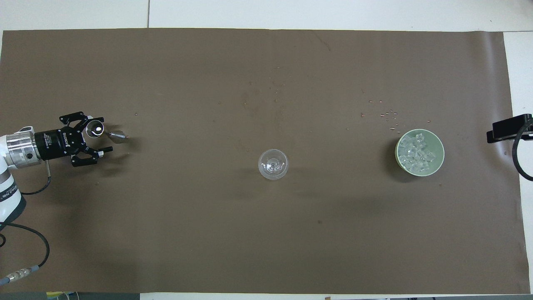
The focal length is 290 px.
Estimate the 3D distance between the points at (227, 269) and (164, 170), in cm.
34.2
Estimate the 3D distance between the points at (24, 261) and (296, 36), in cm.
103.8
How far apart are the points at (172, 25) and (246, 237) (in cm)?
69.1
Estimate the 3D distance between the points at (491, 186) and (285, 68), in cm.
70.7
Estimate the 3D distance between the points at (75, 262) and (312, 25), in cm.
99.9
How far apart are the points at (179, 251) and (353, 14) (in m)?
0.902
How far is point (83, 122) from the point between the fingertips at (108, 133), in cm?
6.8
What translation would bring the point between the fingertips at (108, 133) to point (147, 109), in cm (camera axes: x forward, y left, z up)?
5.8, -8.6, 7.7
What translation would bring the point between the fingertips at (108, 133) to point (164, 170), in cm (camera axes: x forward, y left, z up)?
3.5, -14.8, -10.8
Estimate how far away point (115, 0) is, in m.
0.917
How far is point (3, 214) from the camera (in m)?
0.630
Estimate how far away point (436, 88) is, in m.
0.880
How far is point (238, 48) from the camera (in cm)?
88.8
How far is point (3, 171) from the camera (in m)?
0.627
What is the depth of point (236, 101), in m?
0.877
